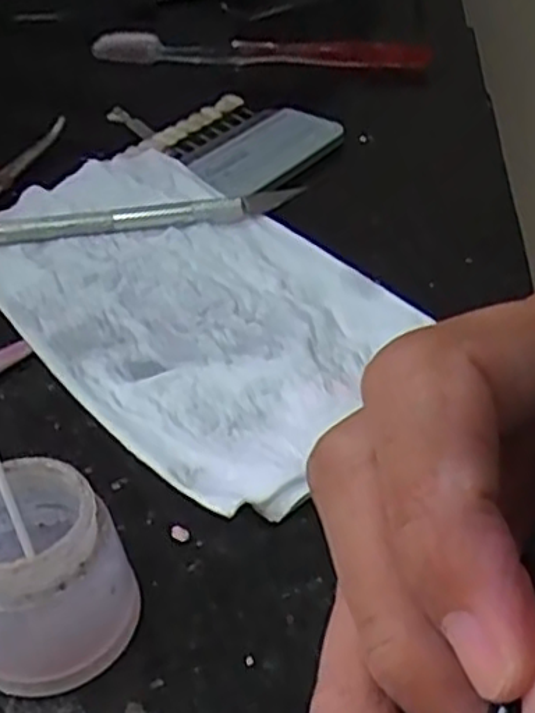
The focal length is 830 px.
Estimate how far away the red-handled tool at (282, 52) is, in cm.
46.5
